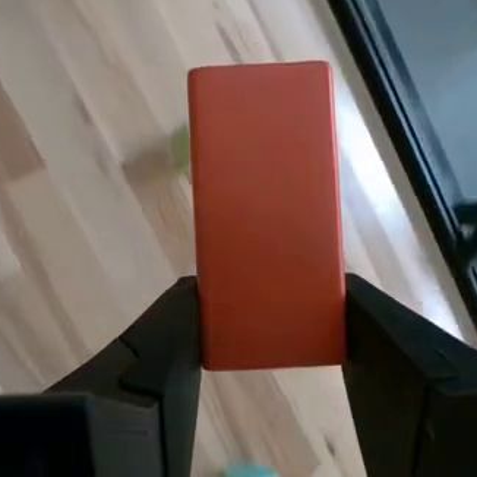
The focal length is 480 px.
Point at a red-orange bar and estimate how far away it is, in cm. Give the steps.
Position in the image: (262, 126)
Opposite edges: (258, 64), (276, 366)
Size in the image = sqrt((276 - 258)**2 + (366 - 64)**2) = 303 px
Physical size ~ 6.1 cm
Distance from the camera = focal length * physical size / size in the image = 480 * 6.1 / 303 = 9.7 cm
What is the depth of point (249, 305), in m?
0.095
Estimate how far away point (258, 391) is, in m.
0.369
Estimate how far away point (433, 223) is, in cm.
49.8
